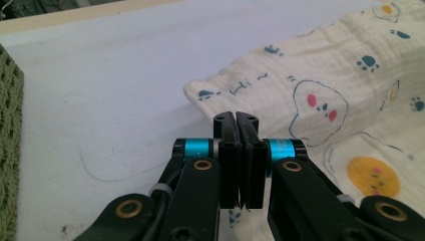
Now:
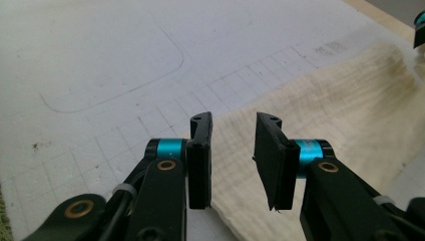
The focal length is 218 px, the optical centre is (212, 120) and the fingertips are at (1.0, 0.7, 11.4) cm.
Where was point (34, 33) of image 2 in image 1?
[85, 74]
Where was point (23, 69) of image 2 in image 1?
[68, 118]
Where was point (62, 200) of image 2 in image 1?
out of view
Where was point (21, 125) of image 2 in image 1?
[54, 195]
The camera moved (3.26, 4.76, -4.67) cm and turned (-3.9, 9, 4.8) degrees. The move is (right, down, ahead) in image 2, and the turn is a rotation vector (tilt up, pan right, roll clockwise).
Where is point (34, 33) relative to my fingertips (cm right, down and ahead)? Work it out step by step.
Match in image 1: (85, 74)
Lens distortion: small
With the camera's turn undone = (85, 74) rotated by (3.9, -9, -4.8) degrees = (27, 66)
Disparity in y = 66 - 33 = 33 px
Pixels from centre = 66 - 120 = -54 px
Depth = (focal length * move down - pixels from centre * move ahead) / disparity = (218 * 4.76 - (-54) * (-4.67)) / 33 = (1037.68 - 252.18) / 33 = 785.5 / 33 = 23.8 cm
Right of the camera ~ -19.6 cm
Down from the camera ~ -9.6 cm
Offset = (right, down, depth) - fingertips = (-19.6, -9.6, 23.8) - (1.0, 0.7, 11.4) = (-20.6, -10.3, 12.4) cm
Between the fingers? no
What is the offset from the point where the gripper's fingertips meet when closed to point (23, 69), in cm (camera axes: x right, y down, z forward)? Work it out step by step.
Match in image 1: (68, 118)
Lens distortion: small
With the camera's turn undone = (68, 118) rotated by (3.9, -9, -4.8) degrees = (12, 117)
Disparity in y = 117 - 69 = 48 px
Pixels from centre = 117 - 120 = -3 px
Depth = (focal length * move down - pixels from centre * move ahead) / disparity = (218 * 4.76 - (-3) * (-4.67)) / 48 = (1037.68 - 14.01) / 48 = 1023.67 / 48 = 21.3 cm
Right of the camera ~ -18.6 cm
Down from the camera ~ -5.1 cm
Offset = (right, down, depth) - fingertips = (-18.6, -5.1, 21.3) - (1.0, 0.7, 11.4) = (-19.6, -5.8, 9.9) cm
Between the fingers? no
